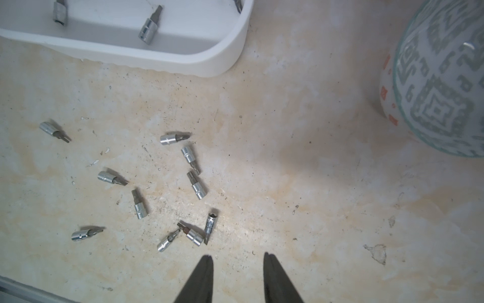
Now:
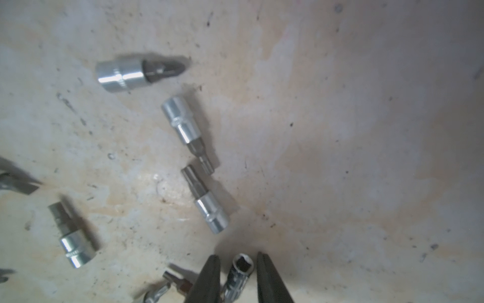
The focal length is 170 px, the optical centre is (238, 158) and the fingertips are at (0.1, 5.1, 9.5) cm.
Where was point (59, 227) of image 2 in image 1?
[134, 200]
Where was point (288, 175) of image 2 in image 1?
[230, 175]
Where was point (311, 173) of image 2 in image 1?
[239, 174]
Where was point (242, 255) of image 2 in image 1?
[213, 213]
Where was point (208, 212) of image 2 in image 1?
[197, 190]
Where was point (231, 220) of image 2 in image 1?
[207, 195]
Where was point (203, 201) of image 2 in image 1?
[195, 185]
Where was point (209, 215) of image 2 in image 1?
[197, 191]
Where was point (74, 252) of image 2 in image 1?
[139, 211]
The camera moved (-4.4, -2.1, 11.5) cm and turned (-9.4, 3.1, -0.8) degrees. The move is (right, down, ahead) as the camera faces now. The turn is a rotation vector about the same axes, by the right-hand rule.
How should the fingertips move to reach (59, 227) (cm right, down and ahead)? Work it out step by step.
In image 1: (134, 200)
Lens distortion: small
With the camera's turn undone = (134, 200) rotated by (9.4, -3.1, 0.8) degrees = (123, 171)
Disparity in x = 123 − 59 = 64 px
Pixels from centre = 123 − 238 = -115 px
Depth = (focal length × move right − pixels from centre × move ahead) / disparity = (170 × (-4.4) − (-115) × 11.5) / 64 = (-748 − (-1322.5)) / 64 = 574.5 / 64 = 9.0 cm
Right of the camera ≈ -9.6 cm
Down from the camera ≈ 3.4 cm
From the fingertips = (right, down, depth) − fingertips = (-9.6, 3.4, 9.0) − (0.1, 5.1, 9.5) = (-9.7, -1.7, -0.5) cm
Between the fingers? no
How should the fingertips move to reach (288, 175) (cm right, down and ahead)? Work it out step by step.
In image 1: (230, 175)
Lens distortion: small
With the camera's turn undone = (230, 175) rotated by (9.4, -3.1, 0.8) degrees = (221, 147)
Disparity in x = 221 − 288 = -67 px
Pixels from centre = 221 − 238 = -17 px
Depth = (focal length × move right − pixels from centre × move ahead) / disparity = (170 × (-4.4) − (-17) × 11.5) / (-67) = (-748 − (-195.5)) / (-67) = -552.5 / (-67) = 8.2 cm
Right of the camera = (x − centre x) × depth / focal length = (288 − 238) × 8.2 / 170 = 2.4 cm
Down from the camera = (y − centre y) × depth / focal length = (175 − 158) × 8.2 / 170 = 0.8 cm
From the fingertips = (right, down, depth) − fingertips = (2.4, 0.8, 8.2) − (0.1, 5.1, 9.5) = (2.3, -4.3, -1.3) cm
Between the fingers? no
